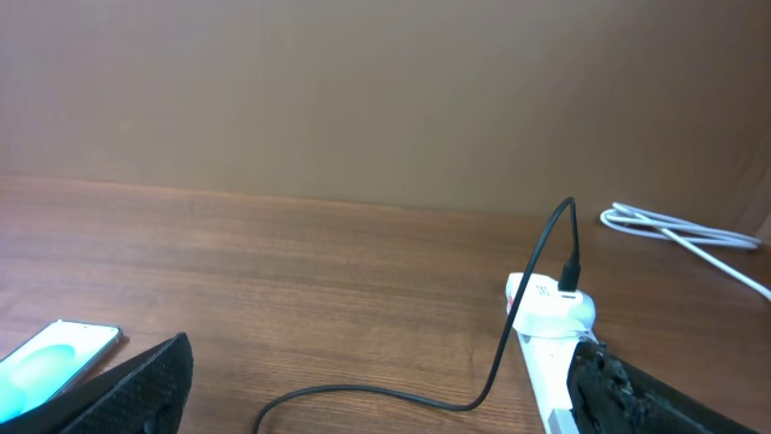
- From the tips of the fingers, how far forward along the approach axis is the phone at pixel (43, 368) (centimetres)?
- 15.1 centimetres
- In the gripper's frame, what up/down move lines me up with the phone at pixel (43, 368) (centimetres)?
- 16.2 centimetres down
